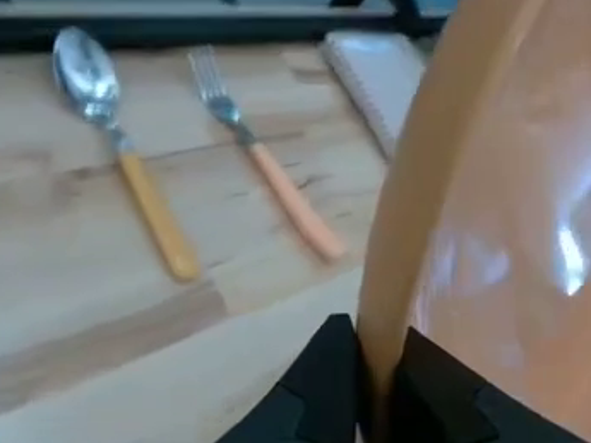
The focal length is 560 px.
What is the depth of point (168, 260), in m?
0.37
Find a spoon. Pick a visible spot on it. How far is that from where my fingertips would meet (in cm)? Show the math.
Where the fingertips would meet: at (363, 340), depth ~ 11.0 cm
Spoon: at (88, 82), depth ~ 38.2 cm
Forward = object depth - fingertip depth = 38.2 - 11.0 = 27.2 cm
Right of the fingertips ~ -16.5 cm
Down from the fingertips ~ -13.0 cm
Straight-line distance = sqrt(forward**2 + right**2 + down**2) = sqrt(27.2**2 + (-16.5)**2 + (-13.0)**2) = 34.4 cm
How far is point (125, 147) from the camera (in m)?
0.39
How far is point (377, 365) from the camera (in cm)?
8.7
